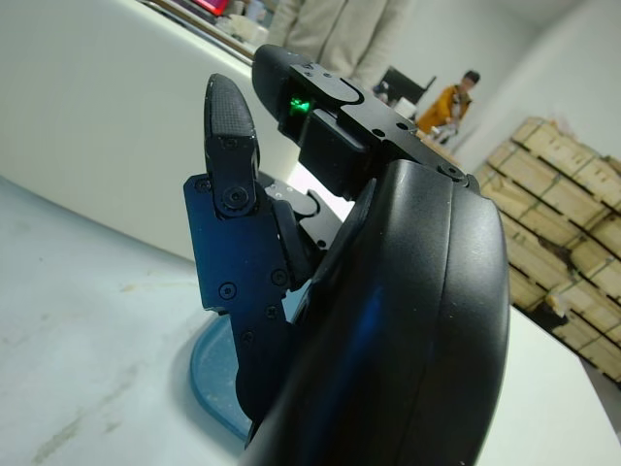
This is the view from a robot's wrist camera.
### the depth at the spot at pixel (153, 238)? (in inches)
9.0 in

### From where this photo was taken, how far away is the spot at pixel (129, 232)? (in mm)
232 mm

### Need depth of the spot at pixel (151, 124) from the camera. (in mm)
191 mm

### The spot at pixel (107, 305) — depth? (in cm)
18.4 cm

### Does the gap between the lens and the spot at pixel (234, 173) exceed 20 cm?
No

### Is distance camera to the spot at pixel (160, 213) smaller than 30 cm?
Yes

